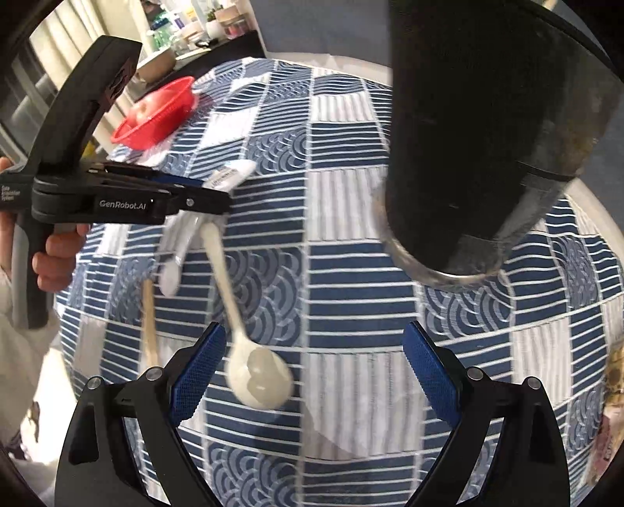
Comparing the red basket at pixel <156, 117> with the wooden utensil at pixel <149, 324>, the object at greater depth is the red basket.
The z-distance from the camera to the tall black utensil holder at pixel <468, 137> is 2.3 in.
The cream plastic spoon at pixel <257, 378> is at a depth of 5.2 in.
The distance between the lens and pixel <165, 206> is 4.5 in.
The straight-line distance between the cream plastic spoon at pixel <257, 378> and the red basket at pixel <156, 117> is 14.2 in.
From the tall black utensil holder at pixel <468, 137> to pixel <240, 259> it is 6.6 in.
